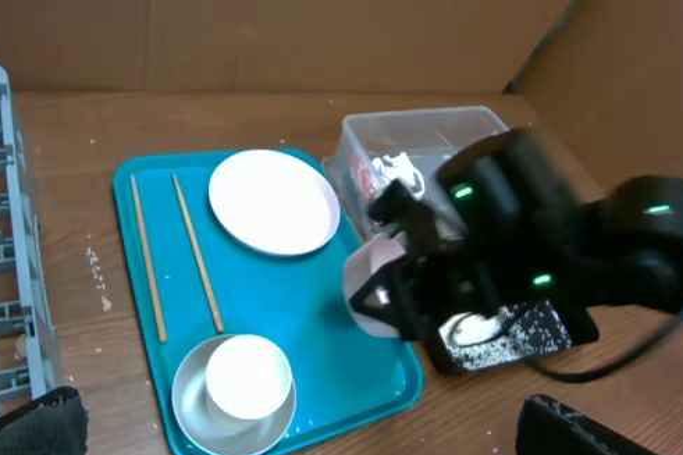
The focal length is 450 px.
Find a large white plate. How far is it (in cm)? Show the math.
Pixel: (271, 195)
Endpoints: (213, 172), (334, 233)
Span in the image = sqrt((334 - 213)^2 + (233 - 172)^2) = 136 px
Actual span ≈ 18.5 cm
Depth = focal length * actual span / span in the image = 450 * 18.5 / 136 = 61.2 cm
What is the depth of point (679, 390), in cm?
67.9
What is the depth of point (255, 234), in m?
0.597
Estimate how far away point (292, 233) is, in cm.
61.9
